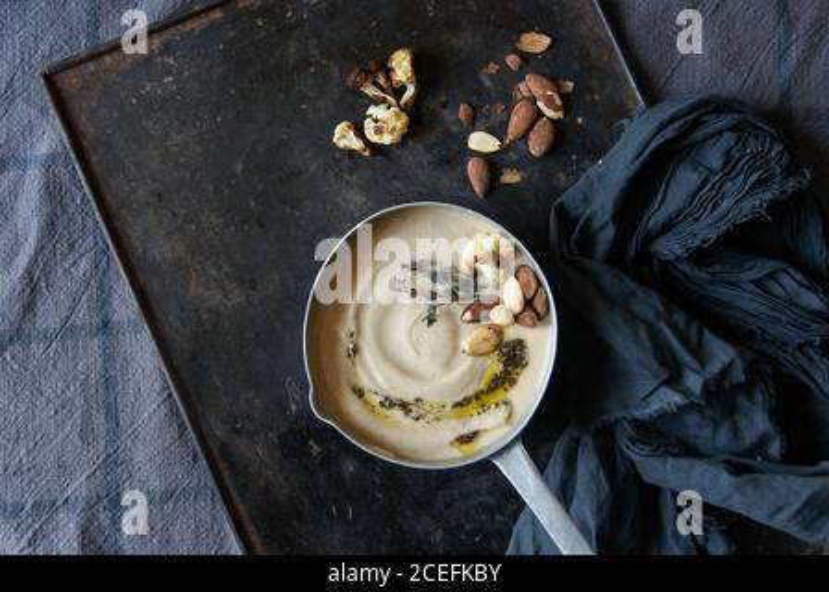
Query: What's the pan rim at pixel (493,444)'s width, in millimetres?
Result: approximately 139 millimetres
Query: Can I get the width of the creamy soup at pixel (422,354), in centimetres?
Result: approximately 12.7 centimetres
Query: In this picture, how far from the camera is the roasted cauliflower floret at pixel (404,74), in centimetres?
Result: approximately 84.3 centimetres
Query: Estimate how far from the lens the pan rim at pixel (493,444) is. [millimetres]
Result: approximately 791 millimetres
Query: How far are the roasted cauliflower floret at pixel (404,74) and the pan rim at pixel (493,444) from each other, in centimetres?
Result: approximately 21.1 centimetres
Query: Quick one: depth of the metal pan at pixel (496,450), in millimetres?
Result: approximately 788 millimetres
